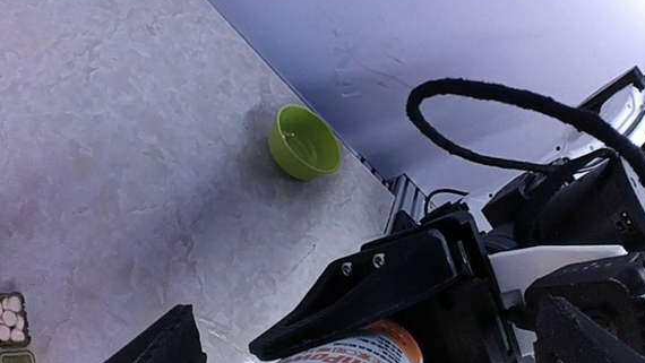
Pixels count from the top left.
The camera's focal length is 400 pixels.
(1) The lime-green round bowl @ <302, 163> sits on which side of the fingers, left or right?
[A] left [B] right
Solution: [A]
(2) What forward distance along the gripper's pointing direction separates the fingertips from the lime-green round bowl @ <302, 163>?
[A] 689 millimeters [B] 377 millimeters
Solution: [B]
